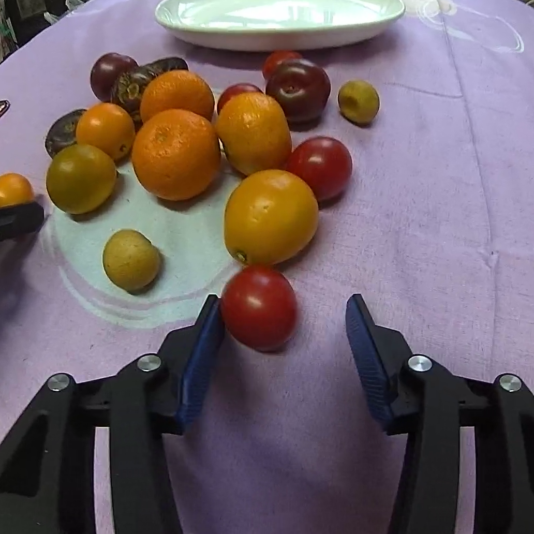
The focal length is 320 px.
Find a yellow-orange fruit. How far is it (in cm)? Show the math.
Pixel: (271, 217)
Endpoints: (223, 218), (318, 218)
Size in pixels = 318 - 223 = 95 px
Actual size ≈ 3.6 cm
Depth = focal length · actual size / size in pixels = 320 · 3.6 / 95 = 12.1 cm
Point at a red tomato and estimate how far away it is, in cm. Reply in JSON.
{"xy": [260, 307], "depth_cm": 10.3}
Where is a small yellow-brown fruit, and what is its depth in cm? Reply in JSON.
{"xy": [130, 261], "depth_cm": 11.8}
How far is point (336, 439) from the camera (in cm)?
9.5
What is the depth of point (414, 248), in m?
0.139
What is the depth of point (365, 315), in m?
0.100
